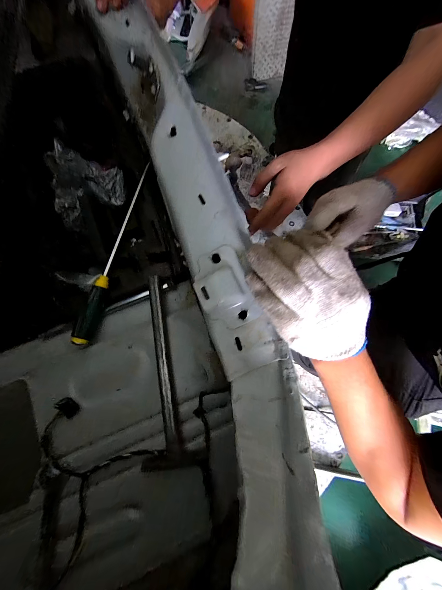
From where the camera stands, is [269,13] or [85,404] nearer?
[85,404]

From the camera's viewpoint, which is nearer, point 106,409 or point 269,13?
point 106,409

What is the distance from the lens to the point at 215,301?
0.717 ft

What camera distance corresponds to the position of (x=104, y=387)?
1.215 ft

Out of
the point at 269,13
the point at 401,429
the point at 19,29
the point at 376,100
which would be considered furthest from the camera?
the point at 269,13

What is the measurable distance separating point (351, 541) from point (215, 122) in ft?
7.066

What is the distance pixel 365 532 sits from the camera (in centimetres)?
104.7

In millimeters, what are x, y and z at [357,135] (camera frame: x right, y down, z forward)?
(205, -240, 324)

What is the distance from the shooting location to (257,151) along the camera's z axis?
39.91 inches

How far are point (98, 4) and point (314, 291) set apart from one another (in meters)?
0.517

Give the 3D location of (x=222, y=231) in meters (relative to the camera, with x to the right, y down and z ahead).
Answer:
(0.002, -0.073, 0.248)

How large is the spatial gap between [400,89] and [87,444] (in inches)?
28.40

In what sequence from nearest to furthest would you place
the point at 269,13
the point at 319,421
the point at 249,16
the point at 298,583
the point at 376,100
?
the point at 298,583, the point at 376,100, the point at 319,421, the point at 269,13, the point at 249,16

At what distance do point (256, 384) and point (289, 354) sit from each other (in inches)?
1.95

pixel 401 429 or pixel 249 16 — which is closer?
pixel 401 429

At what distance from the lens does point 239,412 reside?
8.53 inches

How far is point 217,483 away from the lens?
0.333 metres

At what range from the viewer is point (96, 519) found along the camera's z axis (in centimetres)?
32.7

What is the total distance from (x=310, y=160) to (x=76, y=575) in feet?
2.251

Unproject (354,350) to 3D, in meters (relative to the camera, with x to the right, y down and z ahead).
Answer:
(0.146, 0.061, 0.236)

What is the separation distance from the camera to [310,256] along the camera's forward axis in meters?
0.205

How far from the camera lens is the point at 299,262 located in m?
0.198

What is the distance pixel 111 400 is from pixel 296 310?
0.350 metres
